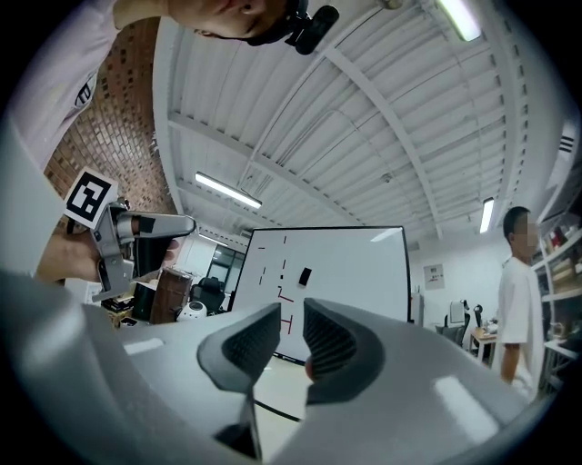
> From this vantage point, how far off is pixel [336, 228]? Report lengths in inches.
about 37.5 in
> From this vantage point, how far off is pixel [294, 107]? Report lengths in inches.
about 47.4 in
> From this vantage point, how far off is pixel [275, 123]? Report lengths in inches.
about 55.7 in
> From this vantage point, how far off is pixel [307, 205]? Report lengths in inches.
about 111.5 in
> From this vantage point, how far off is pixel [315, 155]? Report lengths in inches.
about 68.7 in
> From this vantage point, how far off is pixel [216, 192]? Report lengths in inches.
about 115.0 in
